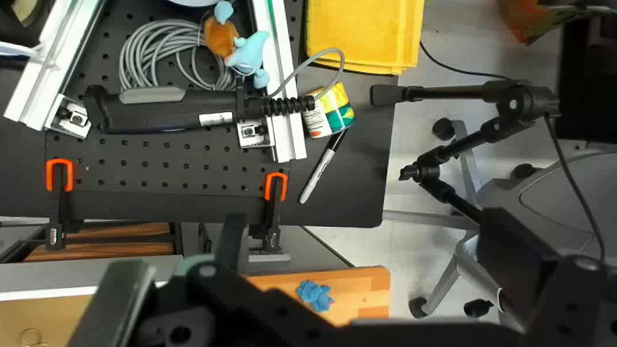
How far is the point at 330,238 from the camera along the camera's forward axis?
53.92 inches

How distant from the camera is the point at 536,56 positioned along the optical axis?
1.472 metres

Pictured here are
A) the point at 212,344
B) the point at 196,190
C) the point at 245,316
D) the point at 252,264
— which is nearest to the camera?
the point at 245,316

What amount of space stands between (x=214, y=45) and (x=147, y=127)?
4.83 inches

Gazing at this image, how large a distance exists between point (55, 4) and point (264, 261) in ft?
1.775

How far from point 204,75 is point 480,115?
1121mm

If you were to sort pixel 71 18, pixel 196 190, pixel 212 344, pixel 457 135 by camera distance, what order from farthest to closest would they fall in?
pixel 457 135 > pixel 196 190 > pixel 71 18 > pixel 212 344

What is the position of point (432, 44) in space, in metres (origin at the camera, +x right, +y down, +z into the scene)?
(0.390, -0.408, 1.367)

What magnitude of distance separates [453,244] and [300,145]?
1117 mm

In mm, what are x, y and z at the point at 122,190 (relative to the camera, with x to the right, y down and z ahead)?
(-233, 22, 528)

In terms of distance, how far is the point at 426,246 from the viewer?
147.0cm

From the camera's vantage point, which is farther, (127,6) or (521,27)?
(521,27)

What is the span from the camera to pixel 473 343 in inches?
3.52

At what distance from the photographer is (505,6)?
4.563 feet

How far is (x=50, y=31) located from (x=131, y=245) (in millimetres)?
609

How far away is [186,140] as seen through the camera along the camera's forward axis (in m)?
0.538

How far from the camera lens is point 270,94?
0.525 m

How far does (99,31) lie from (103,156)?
15.0 cm

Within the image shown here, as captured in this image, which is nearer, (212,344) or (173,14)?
(212,344)

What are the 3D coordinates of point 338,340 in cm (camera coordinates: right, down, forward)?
(0.6, 3.1, 8.0)

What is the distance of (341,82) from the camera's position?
1.975ft

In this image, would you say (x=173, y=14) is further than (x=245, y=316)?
Yes

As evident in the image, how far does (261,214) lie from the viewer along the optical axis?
1.908ft
